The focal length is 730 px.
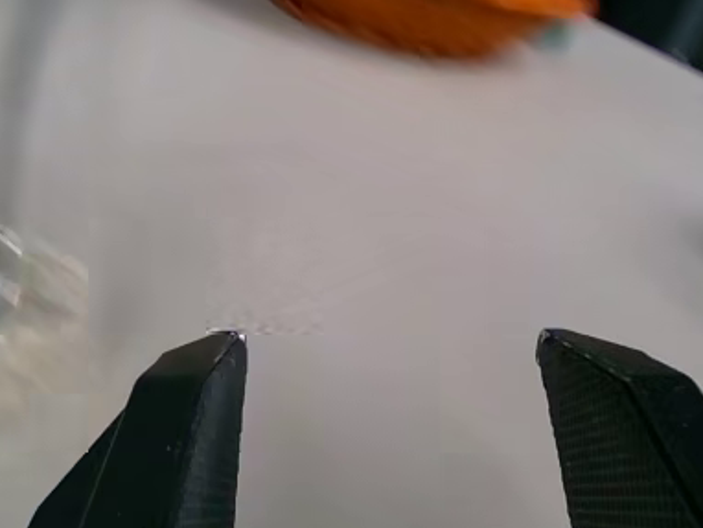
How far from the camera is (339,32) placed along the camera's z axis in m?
0.488

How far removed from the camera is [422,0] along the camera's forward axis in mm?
469

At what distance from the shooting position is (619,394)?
0.078 m

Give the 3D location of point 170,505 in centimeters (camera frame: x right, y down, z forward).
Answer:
(-1.6, 2.1, 6.2)

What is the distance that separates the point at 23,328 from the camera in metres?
0.169

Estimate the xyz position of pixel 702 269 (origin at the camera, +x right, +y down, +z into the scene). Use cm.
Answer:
(15.0, 0.3, 31.6)

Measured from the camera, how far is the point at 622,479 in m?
0.075

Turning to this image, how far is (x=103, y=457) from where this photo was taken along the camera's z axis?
0.222 feet

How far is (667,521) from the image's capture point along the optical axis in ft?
0.217

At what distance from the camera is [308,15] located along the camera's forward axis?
500 mm

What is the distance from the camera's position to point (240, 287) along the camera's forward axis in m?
0.211
